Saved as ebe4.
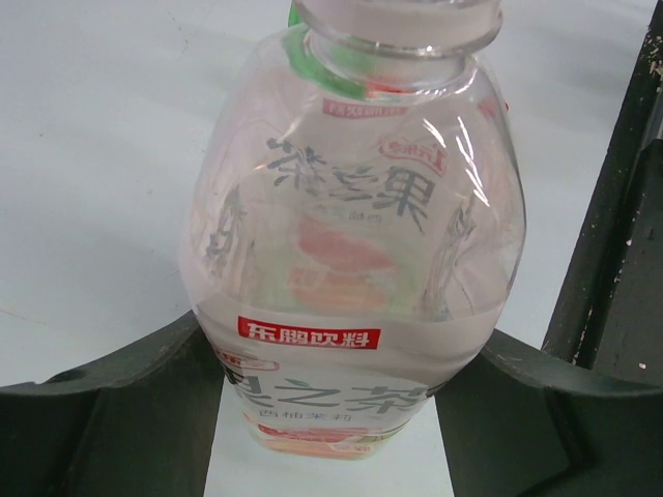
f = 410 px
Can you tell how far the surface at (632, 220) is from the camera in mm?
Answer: 310 millimeters
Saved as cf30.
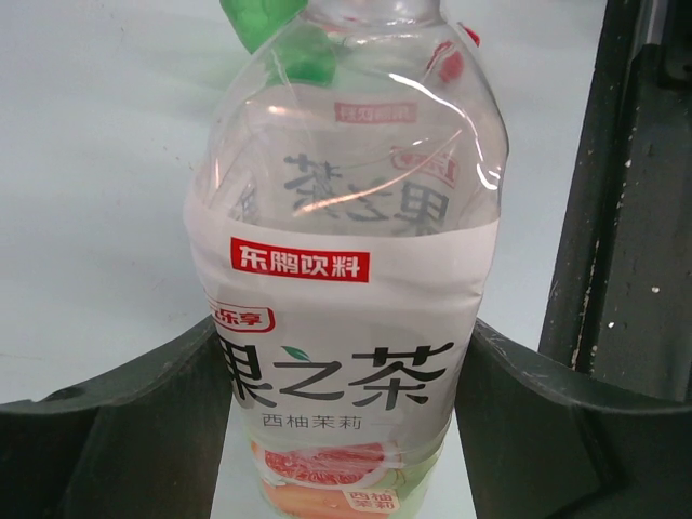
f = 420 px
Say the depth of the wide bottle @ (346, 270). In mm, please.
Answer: 93 millimeters
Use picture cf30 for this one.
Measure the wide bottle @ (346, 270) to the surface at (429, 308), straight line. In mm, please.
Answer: 22 millimeters
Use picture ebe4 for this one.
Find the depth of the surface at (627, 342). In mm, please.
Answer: 281 millimeters
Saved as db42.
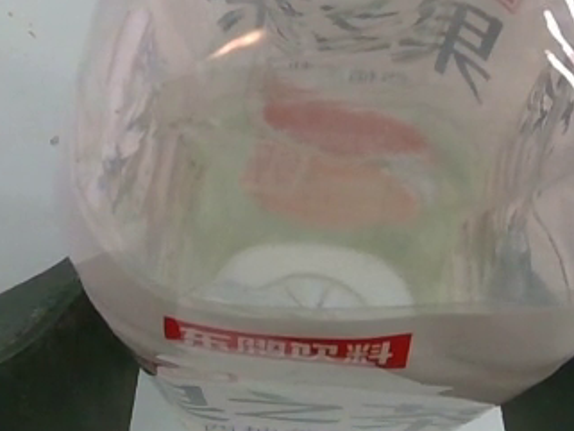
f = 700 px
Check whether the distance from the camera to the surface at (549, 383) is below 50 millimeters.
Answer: No
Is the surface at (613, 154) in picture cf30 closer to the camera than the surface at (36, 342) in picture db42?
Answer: No
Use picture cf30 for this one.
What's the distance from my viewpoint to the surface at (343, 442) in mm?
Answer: 123 millimeters
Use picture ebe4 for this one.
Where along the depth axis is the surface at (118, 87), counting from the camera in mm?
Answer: 383 millimeters
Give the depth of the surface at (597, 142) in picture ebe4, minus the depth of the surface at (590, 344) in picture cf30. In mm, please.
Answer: 57 millimeters
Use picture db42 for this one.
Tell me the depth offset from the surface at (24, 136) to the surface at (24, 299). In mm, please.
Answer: -224 millimeters
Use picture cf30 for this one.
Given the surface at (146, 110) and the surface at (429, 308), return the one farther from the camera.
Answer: The surface at (146, 110)
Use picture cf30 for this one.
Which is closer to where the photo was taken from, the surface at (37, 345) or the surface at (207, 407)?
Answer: The surface at (207, 407)
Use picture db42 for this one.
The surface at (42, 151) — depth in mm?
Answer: 323 millimeters
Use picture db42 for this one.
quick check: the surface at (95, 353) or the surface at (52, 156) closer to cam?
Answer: The surface at (95, 353)
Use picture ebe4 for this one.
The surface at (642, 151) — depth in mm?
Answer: 333 millimeters
